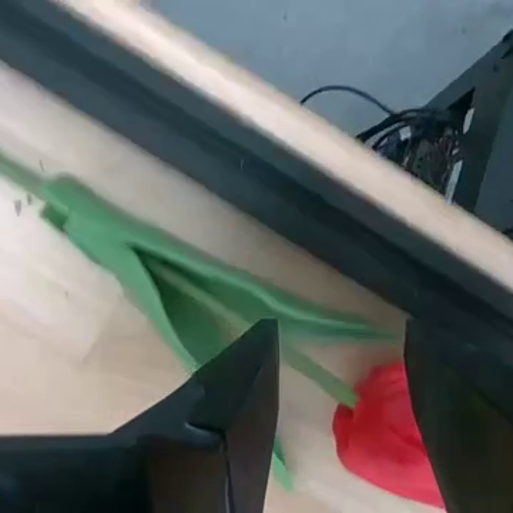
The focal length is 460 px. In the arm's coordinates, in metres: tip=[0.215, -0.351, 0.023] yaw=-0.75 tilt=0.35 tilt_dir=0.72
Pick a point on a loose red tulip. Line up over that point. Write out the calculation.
Loose red tulip: at (389, 438)
Where the gripper would land: (334, 324)
Offset right in the image ≈ 0.013 m
Offset up in the image ≈ -0.027 m
Image right, in the arm's axes = (cos(yaw), sin(yaw)) = (cos(-0.75), sin(-0.75)) = (0.732, -0.682)
Image up, in the arm's axes = (-sin(yaw), cos(yaw)) = (0.682, 0.732)
Move = offset right × image right + offset up × image up = 0.013 × (0.732, -0.682) + (-0.027) × (0.682, 0.732) = (-0.009, -0.029) m
New position = tip + move = (0.215, -0.351) + (-0.009, -0.029) = (0.206, -0.380) m
Length of the move = √((-0.009)² + (-0.029)²) = 0.030 m
Lined up before the move (within 0.02 m)? 0.030 ≥ 0.02, so no
